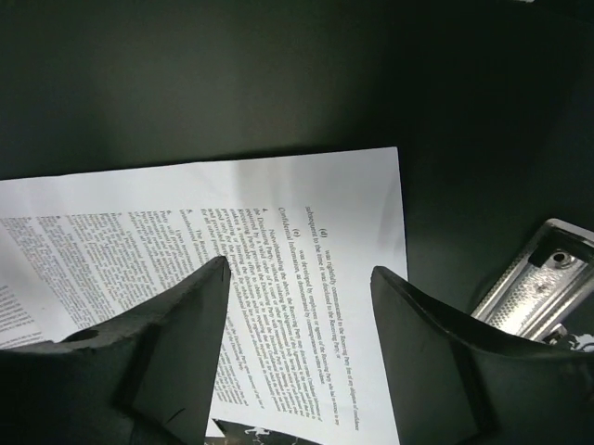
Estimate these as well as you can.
silver clip (x, y)	(536, 295)
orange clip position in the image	No orange clip visible
